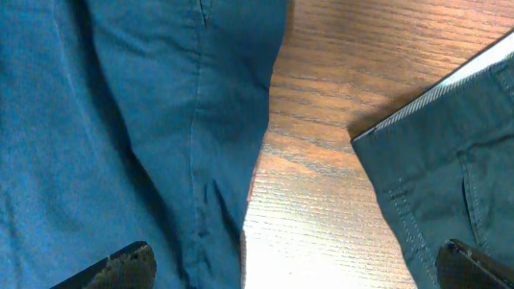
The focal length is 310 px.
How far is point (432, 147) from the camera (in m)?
0.232
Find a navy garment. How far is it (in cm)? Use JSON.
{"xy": [132, 55], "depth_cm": 18.0}
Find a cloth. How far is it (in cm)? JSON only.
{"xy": [483, 161], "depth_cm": 23.3}
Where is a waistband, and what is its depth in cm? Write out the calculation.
Position in the image: (499, 97)
Edges: (475, 75), (502, 126)
Apparent size = sqrt((502 - 475)**2 + (126 - 75)**2) = 58 px
Real size ~ 4.3 cm
Distance from the camera = focal length * real size / apparent size = 310 * 4.3 / 58 = 23.0 cm
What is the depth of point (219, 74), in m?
0.191
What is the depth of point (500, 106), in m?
0.233
